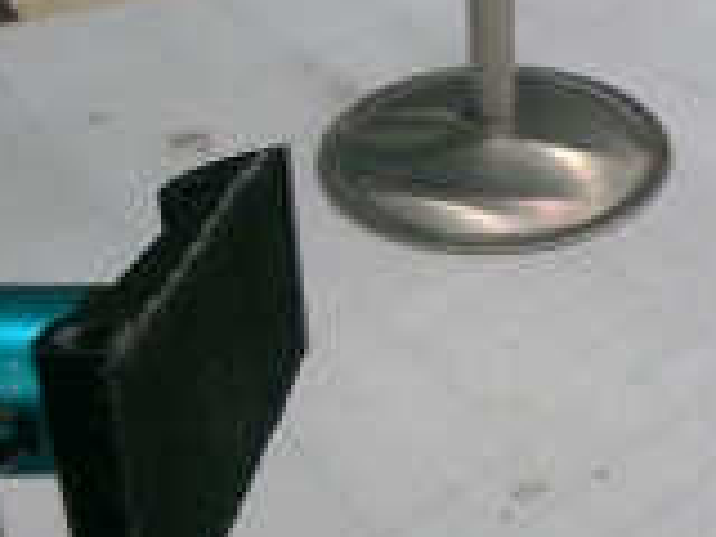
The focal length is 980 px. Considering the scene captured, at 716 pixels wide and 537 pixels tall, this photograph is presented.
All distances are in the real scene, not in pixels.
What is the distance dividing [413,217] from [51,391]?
0.302 m

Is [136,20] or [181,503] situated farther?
[136,20]

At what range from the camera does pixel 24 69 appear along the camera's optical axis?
519 mm

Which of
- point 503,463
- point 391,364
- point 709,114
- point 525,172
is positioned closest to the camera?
point 503,463

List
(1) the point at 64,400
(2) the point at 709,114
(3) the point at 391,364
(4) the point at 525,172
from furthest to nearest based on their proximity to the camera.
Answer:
(2) the point at 709,114 > (4) the point at 525,172 > (3) the point at 391,364 > (1) the point at 64,400

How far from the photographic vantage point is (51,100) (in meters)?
0.488

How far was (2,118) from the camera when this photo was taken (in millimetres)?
476

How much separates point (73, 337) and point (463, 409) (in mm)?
232

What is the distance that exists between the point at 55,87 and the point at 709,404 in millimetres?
353

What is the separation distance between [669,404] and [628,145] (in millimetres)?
141

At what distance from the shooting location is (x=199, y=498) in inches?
3.21

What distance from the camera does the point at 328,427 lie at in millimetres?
295

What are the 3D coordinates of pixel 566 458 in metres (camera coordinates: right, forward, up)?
(0.059, 0.274, -0.053)

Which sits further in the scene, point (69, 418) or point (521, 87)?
point (521, 87)

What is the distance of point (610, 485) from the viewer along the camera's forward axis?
26.4cm

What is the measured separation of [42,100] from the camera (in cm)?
48.9

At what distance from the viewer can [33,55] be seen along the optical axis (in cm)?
53.2

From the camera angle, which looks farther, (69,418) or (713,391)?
(713,391)

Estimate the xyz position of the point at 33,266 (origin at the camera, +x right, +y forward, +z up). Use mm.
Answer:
(-114, 379, 2)

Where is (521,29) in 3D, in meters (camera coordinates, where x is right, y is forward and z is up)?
(0.087, 0.504, 0.127)

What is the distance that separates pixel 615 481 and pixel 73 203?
24.6 cm

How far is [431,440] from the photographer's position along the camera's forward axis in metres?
0.286

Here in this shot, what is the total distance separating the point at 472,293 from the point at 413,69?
0.179 metres
